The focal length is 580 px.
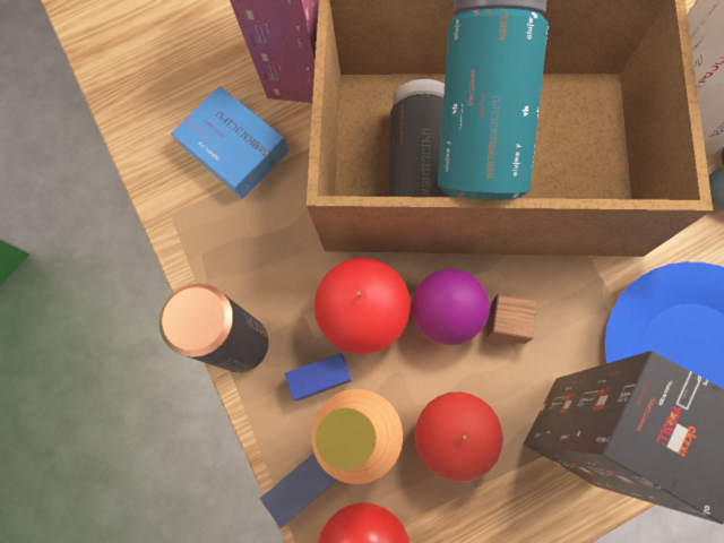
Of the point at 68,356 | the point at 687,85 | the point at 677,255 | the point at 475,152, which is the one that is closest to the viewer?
the point at 475,152

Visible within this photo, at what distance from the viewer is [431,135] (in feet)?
1.67

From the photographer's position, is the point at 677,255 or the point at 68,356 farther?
the point at 68,356

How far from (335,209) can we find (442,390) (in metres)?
0.19

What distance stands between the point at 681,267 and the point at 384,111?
0.32 m

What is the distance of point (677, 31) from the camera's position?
465 mm

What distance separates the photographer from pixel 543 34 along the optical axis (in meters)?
0.40

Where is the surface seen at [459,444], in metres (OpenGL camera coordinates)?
(0.075, -0.132, -0.441)

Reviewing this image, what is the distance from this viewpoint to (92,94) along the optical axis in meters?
0.61

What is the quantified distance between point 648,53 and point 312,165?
32.4cm

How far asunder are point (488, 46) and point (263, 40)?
0.697ft

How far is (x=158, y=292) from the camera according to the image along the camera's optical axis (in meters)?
1.29

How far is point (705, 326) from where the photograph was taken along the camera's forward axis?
0.51 metres

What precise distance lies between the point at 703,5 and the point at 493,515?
440 millimetres

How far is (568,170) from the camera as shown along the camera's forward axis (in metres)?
0.56

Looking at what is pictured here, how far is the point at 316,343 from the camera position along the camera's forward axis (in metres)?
0.53

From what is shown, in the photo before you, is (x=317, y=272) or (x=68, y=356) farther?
(x=68, y=356)

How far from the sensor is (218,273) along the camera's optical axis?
555 millimetres

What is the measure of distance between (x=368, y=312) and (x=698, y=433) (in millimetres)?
238

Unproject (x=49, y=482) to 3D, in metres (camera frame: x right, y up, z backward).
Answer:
(-0.649, -0.437, -1.195)

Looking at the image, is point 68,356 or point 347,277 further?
point 68,356

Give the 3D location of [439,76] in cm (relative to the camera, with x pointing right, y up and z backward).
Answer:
(8.0, 20.1, -59.5)

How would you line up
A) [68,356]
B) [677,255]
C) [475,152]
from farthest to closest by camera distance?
[68,356]
[677,255]
[475,152]
